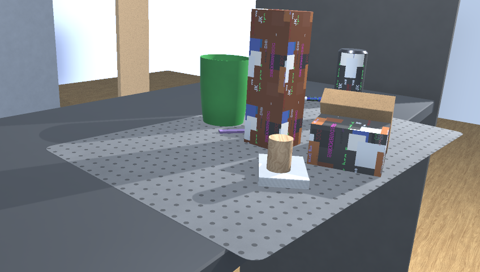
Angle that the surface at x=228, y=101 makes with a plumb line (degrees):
5
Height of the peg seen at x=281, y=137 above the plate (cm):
4.0
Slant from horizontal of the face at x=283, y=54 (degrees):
90
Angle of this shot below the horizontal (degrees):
17
